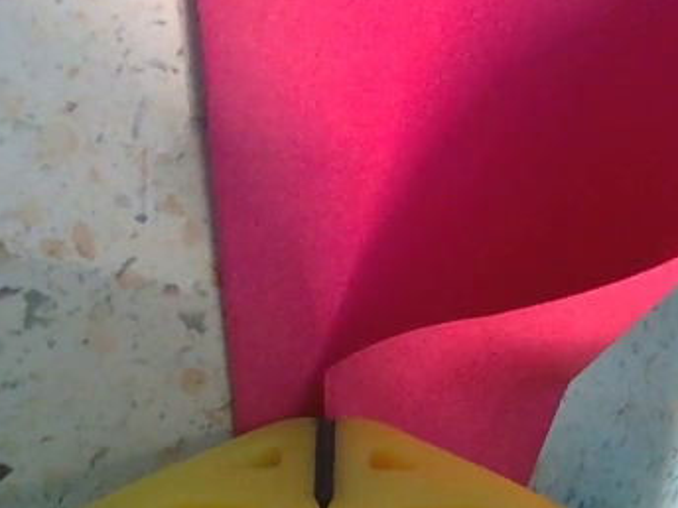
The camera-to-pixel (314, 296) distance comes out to 0.088 m.
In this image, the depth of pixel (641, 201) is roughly 0.104 m.
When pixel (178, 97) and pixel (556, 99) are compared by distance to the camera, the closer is pixel (178, 97).
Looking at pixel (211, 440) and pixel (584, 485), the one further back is pixel (584, 485).
